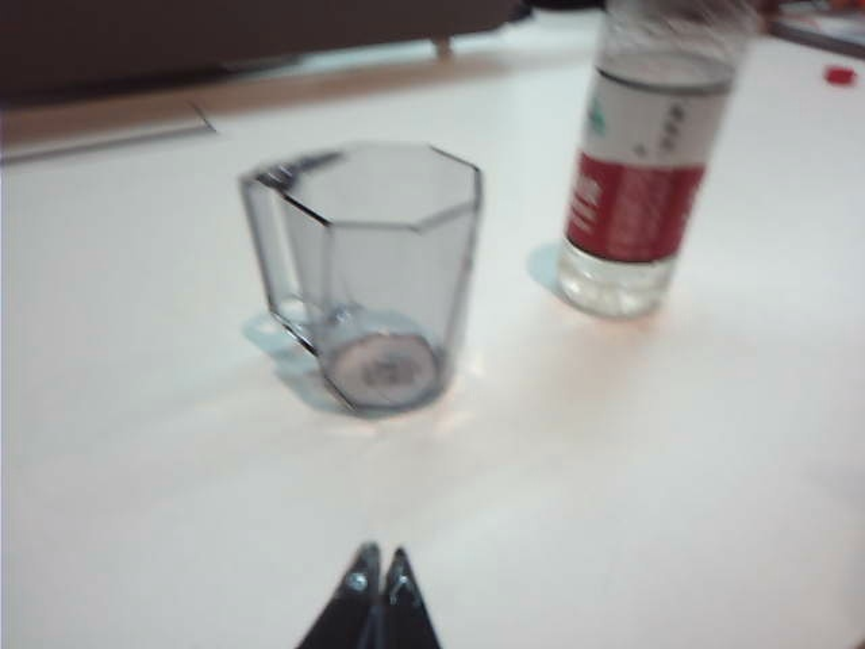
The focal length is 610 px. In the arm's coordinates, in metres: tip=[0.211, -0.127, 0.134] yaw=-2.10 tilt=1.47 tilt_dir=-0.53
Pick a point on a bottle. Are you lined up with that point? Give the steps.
Bottle: at (671, 53)
Going straight down, the gripper lands: below the picture
Offset right in the picture ≈ 0.104 m
Offset up in the picture ≈ 0.226 m
Picture right, in the arm's axes = (cos(yaw), sin(yaw)) = (cos(-2.10), sin(-2.10)) = (-0.505, -0.863)
Picture up, in the arm's axes = (-sin(yaw), cos(yaw)) = (0.863, -0.505)
Move = offset right × picture right + offset up × picture up = 0.104 × (-0.505, -0.863) + 0.226 × (0.863, -0.505) = (0.143, -0.204) m
Goal = tip + move = (0.211, -0.127) + (0.143, -0.204) = (0.354, -0.331) m
Distance to move = √(0.143² + (-0.204)²) = 0.249 m
Lined up (within 0.02 m)? 0.249 ≥ 0.02, so no
